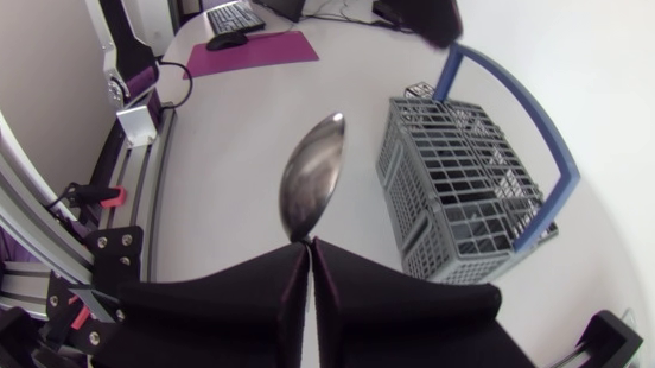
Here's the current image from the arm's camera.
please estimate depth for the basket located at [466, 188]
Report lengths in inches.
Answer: about 9 inches
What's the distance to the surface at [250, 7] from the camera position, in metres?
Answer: about 0.93 metres
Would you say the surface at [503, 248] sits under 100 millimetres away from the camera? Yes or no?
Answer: no
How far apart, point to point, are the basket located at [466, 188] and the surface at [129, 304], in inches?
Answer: about 10 inches
